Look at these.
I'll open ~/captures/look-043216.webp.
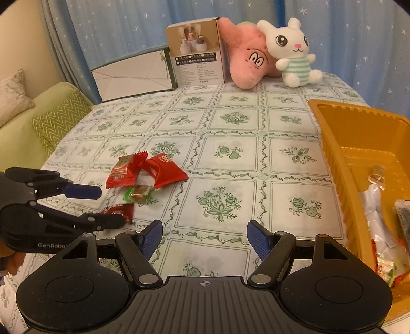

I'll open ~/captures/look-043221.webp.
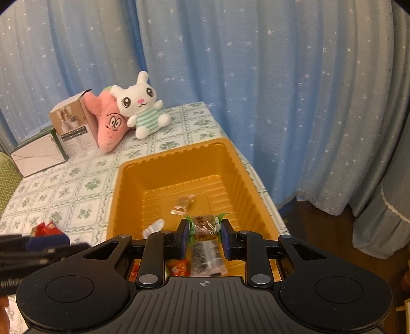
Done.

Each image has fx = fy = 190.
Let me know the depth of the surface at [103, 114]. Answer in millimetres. 508
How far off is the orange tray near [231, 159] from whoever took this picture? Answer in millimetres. 313
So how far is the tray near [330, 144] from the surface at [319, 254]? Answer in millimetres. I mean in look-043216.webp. 139
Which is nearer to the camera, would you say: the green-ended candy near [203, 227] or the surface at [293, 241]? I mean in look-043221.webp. surface at [293, 241]
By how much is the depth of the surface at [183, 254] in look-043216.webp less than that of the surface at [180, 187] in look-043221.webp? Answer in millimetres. 189
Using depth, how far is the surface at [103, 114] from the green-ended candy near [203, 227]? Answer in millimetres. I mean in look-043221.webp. 537
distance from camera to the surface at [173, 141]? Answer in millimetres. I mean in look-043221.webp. 497
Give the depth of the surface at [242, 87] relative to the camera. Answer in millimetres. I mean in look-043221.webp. 694
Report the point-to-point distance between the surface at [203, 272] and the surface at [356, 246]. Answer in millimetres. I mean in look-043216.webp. 137
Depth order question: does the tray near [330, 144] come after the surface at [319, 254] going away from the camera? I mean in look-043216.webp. yes
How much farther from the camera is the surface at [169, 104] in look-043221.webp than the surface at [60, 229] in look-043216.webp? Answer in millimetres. 572
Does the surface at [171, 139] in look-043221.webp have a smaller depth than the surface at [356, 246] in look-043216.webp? no
